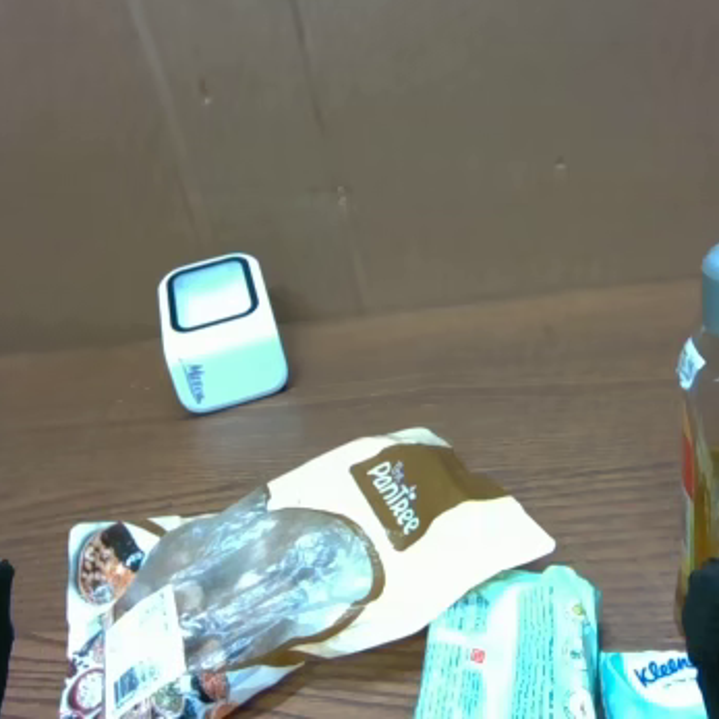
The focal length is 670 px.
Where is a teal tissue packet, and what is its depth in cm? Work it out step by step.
Location: (510, 639)
Opposite edges: (429, 642), (597, 642)
Size in the image = 597 - 429 = 168 px
Physical size ~ 6.5 cm
Distance = focal length * physical size / size in the image = 670 * 6.5 / 168 = 25.9 cm
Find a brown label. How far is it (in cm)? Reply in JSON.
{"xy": [415, 481], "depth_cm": 34.9}
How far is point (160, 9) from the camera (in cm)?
56.4
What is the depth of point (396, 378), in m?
0.53
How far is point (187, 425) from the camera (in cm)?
53.0
